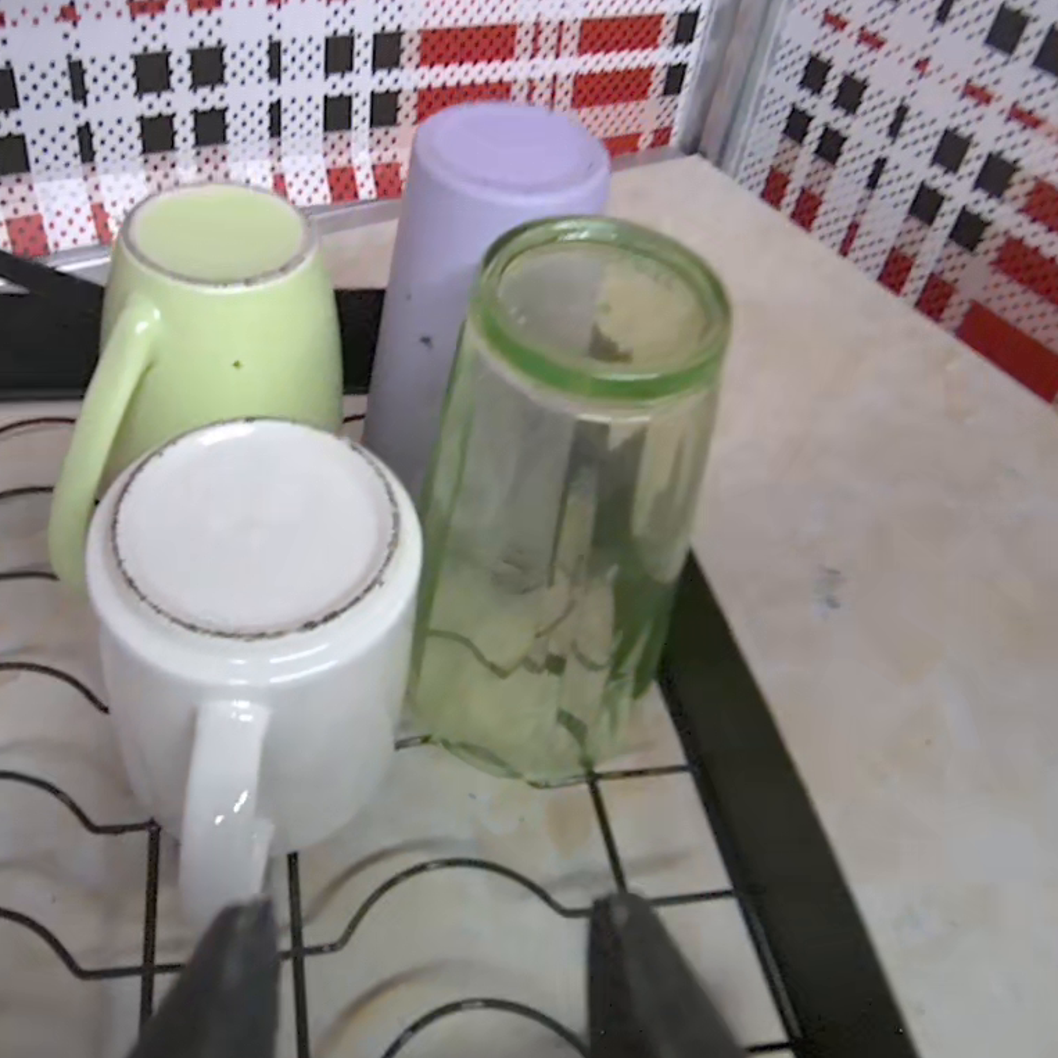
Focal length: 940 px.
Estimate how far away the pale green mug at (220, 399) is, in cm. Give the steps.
Real size ≈ 7.7 cm
Endpoints: (95, 369), (340, 429)
Size in the image = sqrt((340 - 95)^2 + (429 - 369)^2) = 252 px
Depth = focal length * real size / size in the image = 940 * 7.7 / 252 = 28.7 cm
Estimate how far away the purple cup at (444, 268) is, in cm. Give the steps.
Real size ≈ 10.4 cm
Endpoints: (368, 385), (548, 111)
Size in the image = sqrt((548 - 368)^2 + (385 - 111)^2) = 328 px
Depth = focal length * real size / size in the image = 940 * 10.4 / 328 = 29.8 cm
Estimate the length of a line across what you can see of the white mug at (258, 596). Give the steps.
Real size ≈ 10.9 cm
Endpoints: (229, 423), (302, 847)
Size in the image = sqrt((302 - 229)^2 + (847 - 423)^2) = 430 px
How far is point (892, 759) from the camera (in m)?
0.33
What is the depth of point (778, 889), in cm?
25.3
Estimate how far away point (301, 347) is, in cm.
28.1
